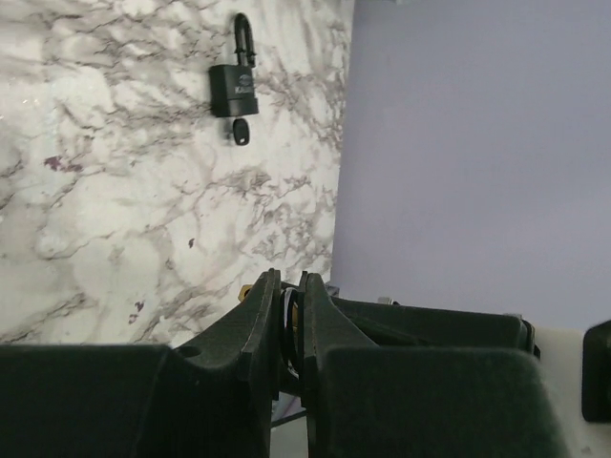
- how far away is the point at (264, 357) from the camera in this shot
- The camera is separated from the point at (264, 357) by 9.6 centimeters.
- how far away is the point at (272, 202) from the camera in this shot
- The camera is separated from the point at (272, 202) by 51.8 centimeters.
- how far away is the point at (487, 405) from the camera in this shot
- The camera is separated from the point at (487, 405) by 3.1 centimeters.
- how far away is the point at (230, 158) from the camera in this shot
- The camera is separated from the point at (230, 158) by 41.2 centimeters.
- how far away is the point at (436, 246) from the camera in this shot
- The camera is separated from the point at (436, 246) by 74.9 centimeters.
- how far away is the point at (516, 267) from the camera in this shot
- The camera is separated from the point at (516, 267) by 69.8 centimeters.
